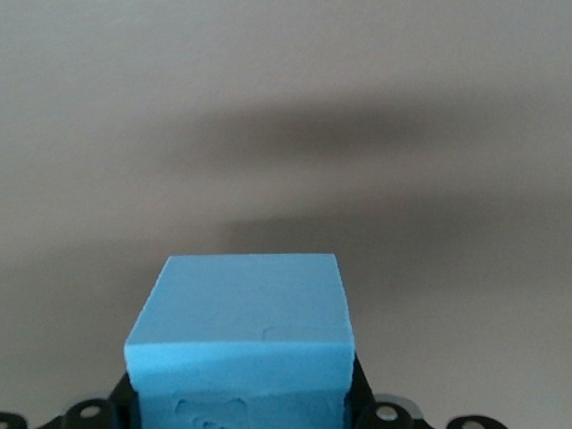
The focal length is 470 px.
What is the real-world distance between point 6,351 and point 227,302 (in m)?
0.196

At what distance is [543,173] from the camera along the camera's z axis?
9.97 inches

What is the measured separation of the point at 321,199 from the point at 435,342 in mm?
120

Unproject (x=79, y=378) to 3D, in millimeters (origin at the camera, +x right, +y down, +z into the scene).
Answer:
(-122, 97, 277)

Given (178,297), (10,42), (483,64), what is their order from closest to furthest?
(178,297) < (10,42) < (483,64)

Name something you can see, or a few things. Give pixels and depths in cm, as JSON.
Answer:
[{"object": "blue block", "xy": [241, 360], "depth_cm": 12.6}]

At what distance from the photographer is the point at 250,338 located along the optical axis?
0.125 metres

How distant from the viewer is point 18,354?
26.8 cm

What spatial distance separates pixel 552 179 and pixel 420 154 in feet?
0.253

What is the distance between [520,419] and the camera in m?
0.319

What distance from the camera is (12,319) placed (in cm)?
25.9

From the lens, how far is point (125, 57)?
0.696 ft

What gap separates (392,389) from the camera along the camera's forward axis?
30.0 cm

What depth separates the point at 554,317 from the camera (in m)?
0.290

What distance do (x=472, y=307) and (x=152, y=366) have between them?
0.214 metres

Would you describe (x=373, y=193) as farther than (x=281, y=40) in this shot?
Yes

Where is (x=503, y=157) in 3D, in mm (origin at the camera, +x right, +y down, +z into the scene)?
(115, -30, 248)

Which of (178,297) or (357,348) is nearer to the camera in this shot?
(178,297)
